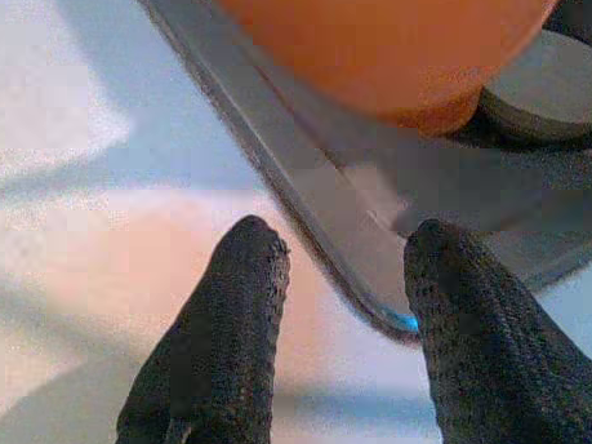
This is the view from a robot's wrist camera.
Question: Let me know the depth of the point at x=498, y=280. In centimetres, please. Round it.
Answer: 8 cm.

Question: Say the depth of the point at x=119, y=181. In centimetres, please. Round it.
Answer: 16 cm.

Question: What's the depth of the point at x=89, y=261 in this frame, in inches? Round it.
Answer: 5 in.

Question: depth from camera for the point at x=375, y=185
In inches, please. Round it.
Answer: 7 in.

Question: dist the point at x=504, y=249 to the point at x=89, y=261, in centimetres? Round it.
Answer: 12 cm.

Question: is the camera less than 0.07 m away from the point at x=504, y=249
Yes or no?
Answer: No.

